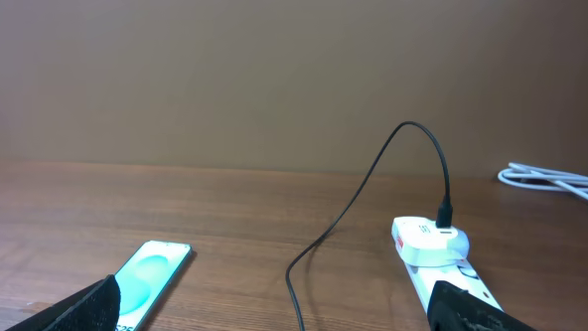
### Looking at the image, is the phone seen at x=145, y=274 situated on the gripper's left or right?
left

